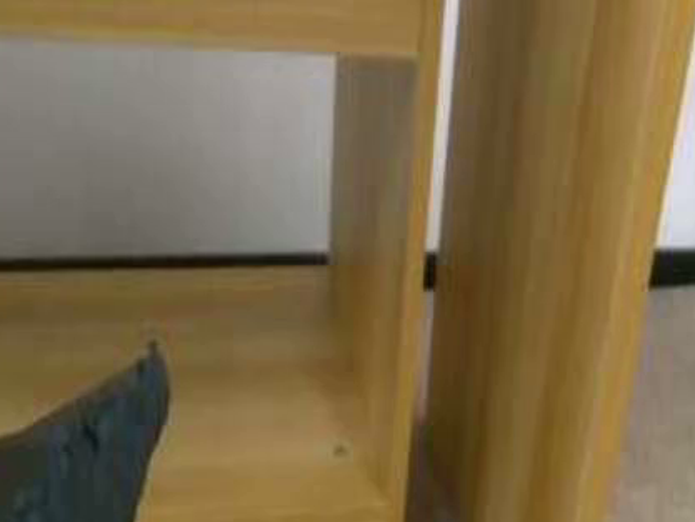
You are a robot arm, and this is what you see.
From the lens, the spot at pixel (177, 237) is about 47 in away.
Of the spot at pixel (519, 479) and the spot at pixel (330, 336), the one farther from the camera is the spot at pixel (330, 336).
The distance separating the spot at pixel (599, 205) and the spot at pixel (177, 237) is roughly 30 in.
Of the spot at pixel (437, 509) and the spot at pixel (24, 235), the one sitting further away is the spot at pixel (24, 235).
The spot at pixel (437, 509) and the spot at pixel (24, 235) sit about 25 in from each other.
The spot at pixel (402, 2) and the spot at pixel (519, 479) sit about 12 in from each other.
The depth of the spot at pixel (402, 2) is 23 in.
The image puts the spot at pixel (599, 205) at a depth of 21 in.
